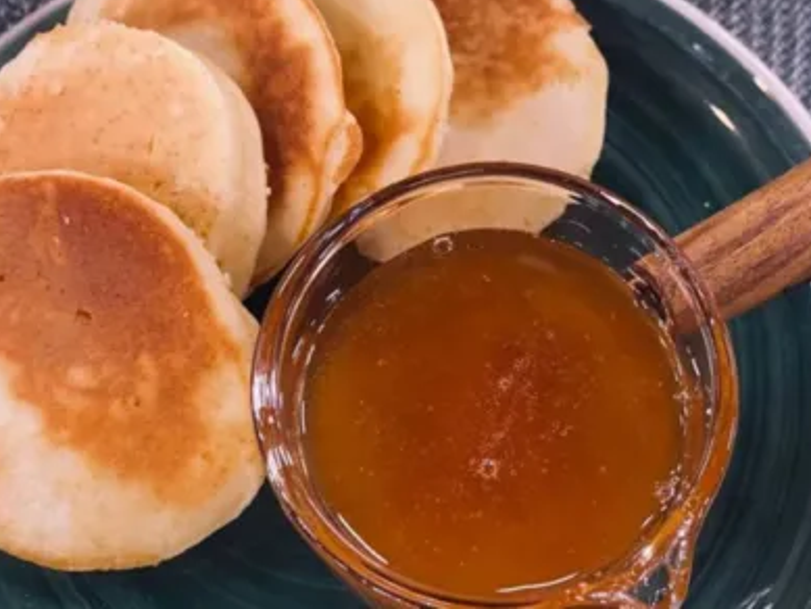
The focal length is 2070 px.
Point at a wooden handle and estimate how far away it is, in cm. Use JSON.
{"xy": [801, 226], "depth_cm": 39.7}
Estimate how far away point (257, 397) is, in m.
0.37
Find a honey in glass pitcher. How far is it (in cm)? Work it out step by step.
Pixel: (493, 413)
Endpoints: (309, 384), (680, 443)
Size in pixels = sqrt((680 - 309)^2 + (443 - 384)^2) = 376 px
Actual size ≈ 6.8 cm
Distance from the camera = focal length * actual size / size in pixels = 2070 * 6.8 / 376 = 37.4 cm
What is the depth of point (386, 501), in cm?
37.0
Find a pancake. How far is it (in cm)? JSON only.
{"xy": [124, 132], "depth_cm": 39.4}
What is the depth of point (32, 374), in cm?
38.3
